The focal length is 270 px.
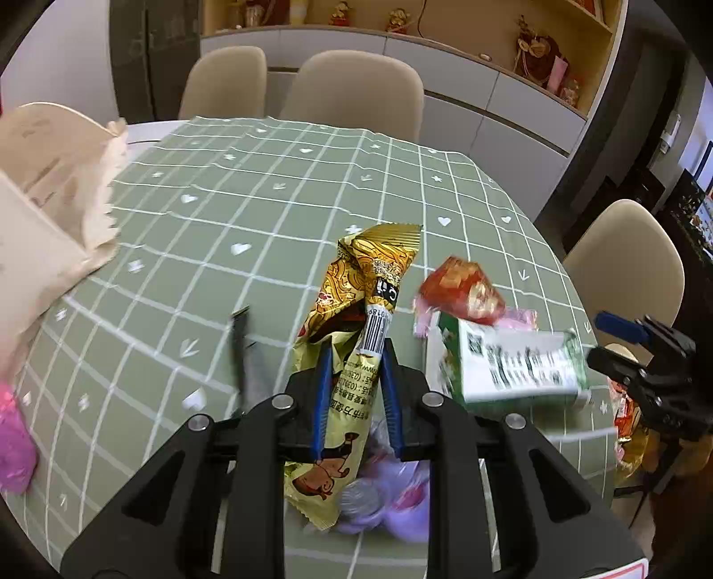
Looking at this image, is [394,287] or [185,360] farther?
[185,360]

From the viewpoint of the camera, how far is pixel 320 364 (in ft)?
0.32

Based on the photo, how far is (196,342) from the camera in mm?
166

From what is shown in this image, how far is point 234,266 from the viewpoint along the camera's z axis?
21.0cm

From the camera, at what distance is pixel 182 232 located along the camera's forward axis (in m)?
0.22

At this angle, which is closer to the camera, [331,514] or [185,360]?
[331,514]

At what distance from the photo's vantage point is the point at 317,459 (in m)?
0.06

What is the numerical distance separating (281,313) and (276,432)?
131mm

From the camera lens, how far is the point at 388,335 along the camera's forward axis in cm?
19.3

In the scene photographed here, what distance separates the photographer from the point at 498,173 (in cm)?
94.7

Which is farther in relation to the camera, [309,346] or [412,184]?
[412,184]

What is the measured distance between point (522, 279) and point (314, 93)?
733mm

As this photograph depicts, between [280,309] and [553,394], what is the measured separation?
0.20 m

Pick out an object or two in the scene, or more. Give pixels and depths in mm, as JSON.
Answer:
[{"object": "black strip", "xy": [241, 348], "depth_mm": 159}, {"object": "long gold snack wrapper", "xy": [366, 285], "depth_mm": 118}, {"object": "green checked table", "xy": [223, 214], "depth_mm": 245}]

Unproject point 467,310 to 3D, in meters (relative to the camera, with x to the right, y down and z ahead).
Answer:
(0.084, 0.020, 0.190)

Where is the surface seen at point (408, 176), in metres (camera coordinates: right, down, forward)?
(0.072, -0.140, 0.334)

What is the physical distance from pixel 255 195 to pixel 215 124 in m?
0.27

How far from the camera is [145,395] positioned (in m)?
0.13
